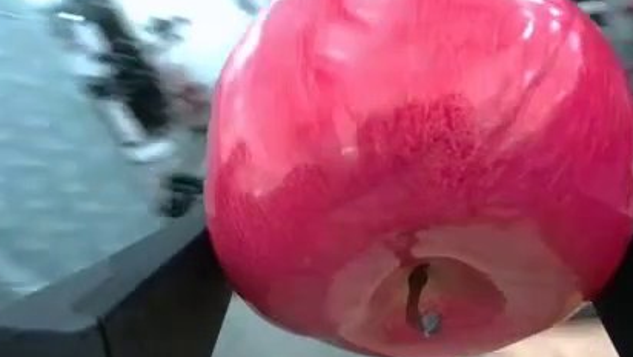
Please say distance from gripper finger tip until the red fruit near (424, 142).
1.7 in
